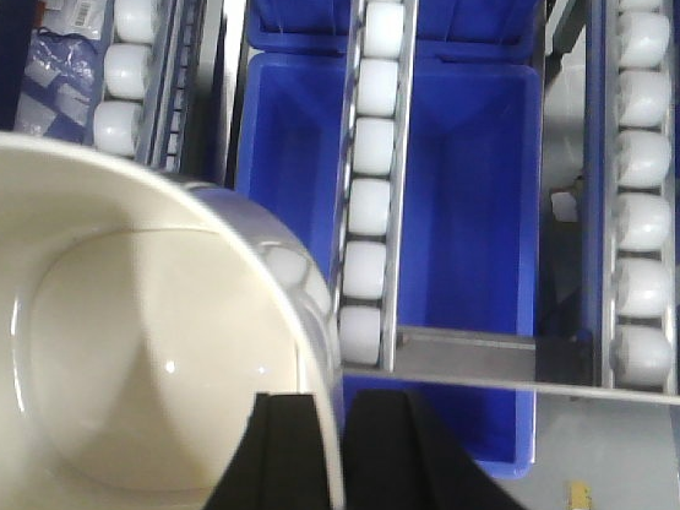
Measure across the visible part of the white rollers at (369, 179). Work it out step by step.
Real size ≈ 2.8 cm
Endpoints: (342, 177), (392, 181)
Apparent size = sqrt((392 - 342)^2 + (181 - 177)^2) = 50 px
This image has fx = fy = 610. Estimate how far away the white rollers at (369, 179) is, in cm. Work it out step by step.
Distance = focal length * real size / apparent size = 610 * 2.8 / 50 = 34.2 cm
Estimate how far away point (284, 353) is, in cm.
17.1
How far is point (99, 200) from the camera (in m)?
0.152
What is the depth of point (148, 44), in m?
0.353
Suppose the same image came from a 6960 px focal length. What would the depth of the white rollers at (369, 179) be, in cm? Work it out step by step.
Distance = focal length * real size / apparent size = 6960 * 2.8 / 50 = 389.8 cm
